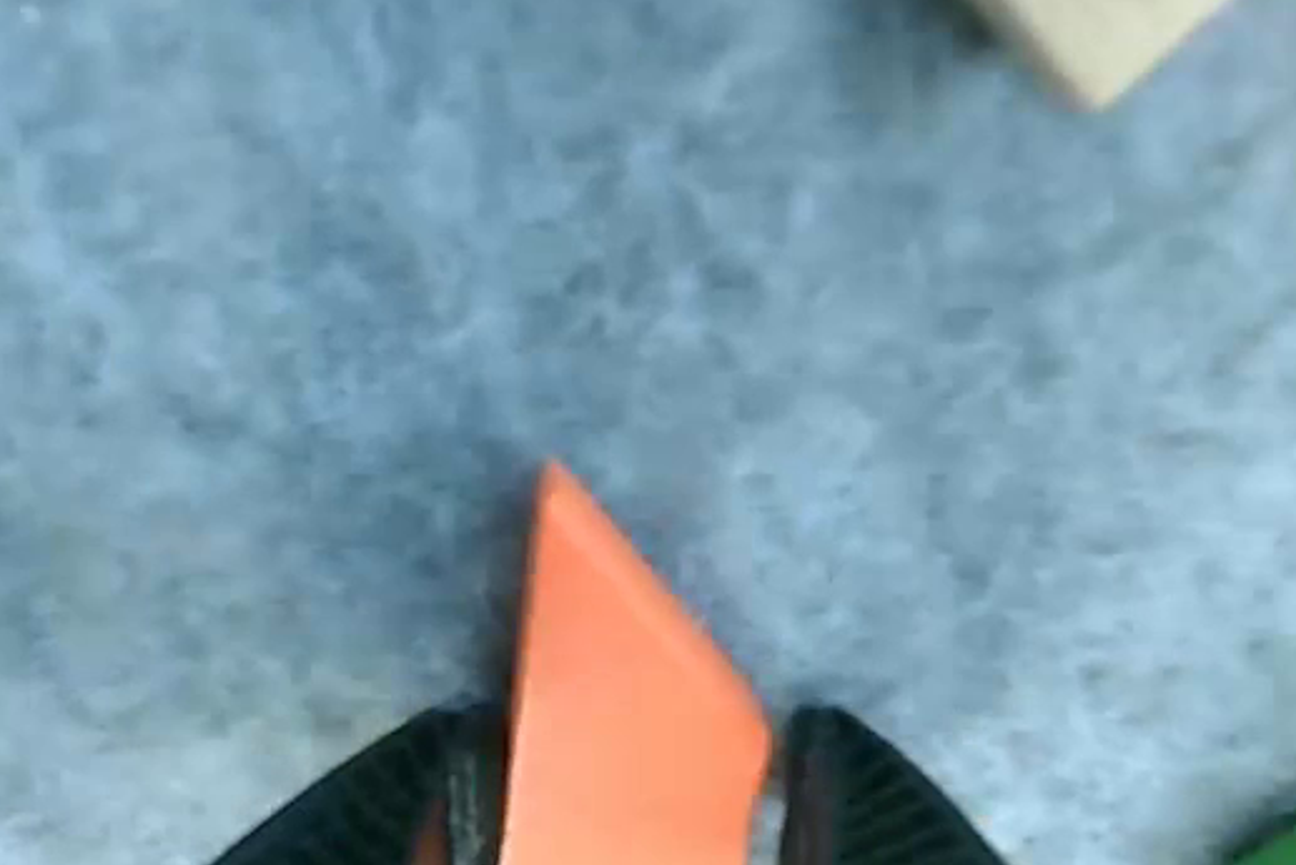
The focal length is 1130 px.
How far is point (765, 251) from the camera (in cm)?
10.8
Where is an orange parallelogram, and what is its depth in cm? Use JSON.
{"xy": [615, 665], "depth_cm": 11.8}
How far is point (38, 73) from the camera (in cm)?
10.4
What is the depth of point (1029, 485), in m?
0.116
